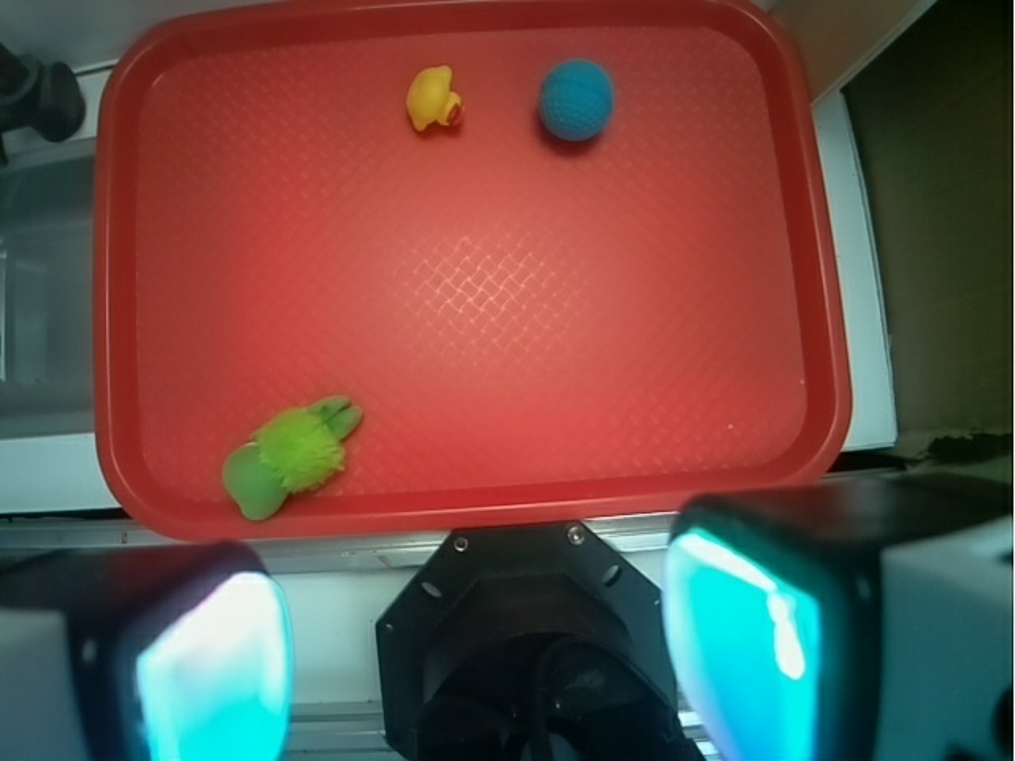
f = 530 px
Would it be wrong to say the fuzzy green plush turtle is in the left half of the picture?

No.

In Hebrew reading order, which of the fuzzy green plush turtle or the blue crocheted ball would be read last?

The fuzzy green plush turtle.

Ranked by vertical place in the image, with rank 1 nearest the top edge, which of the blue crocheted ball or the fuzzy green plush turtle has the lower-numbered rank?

The blue crocheted ball.

